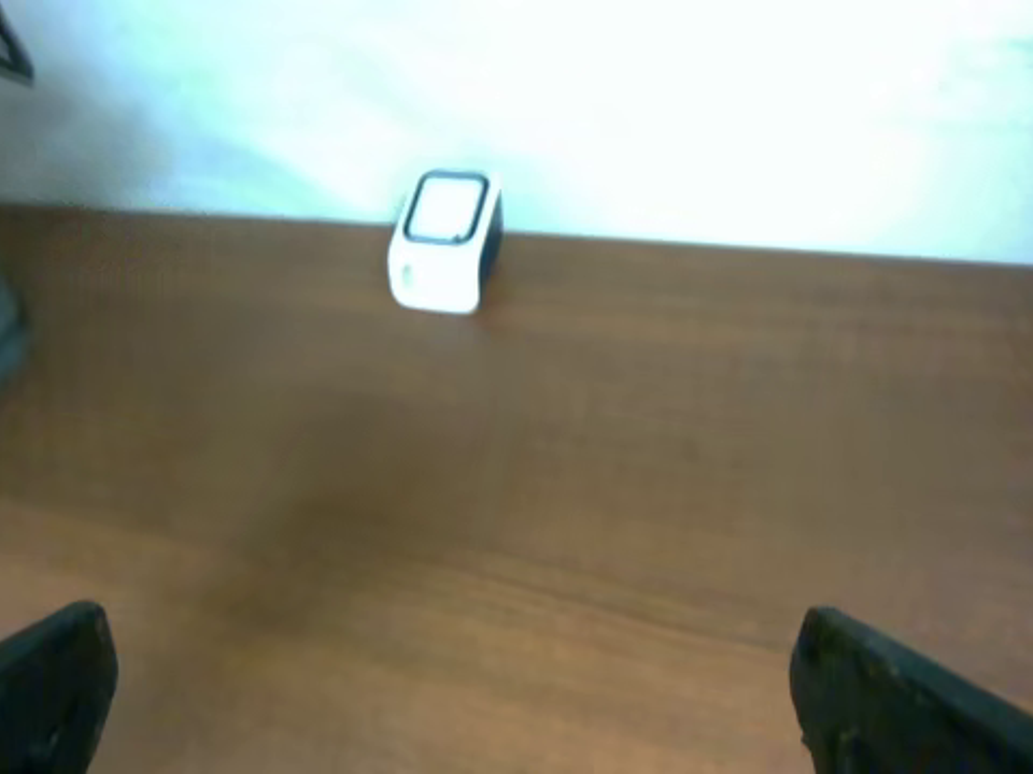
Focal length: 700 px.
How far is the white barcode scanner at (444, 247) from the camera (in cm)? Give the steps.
Real size ≈ 13.6 cm
Endpoints: (432, 309), (459, 172)
Size in the image = sqrt((459 - 432)^2 + (309 - 172)^2) = 140 px
Depth = focal length * real size / size in the image = 700 * 13.6 / 140 = 68.0 cm
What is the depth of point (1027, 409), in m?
0.52
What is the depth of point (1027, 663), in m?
0.40
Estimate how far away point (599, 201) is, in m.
0.71
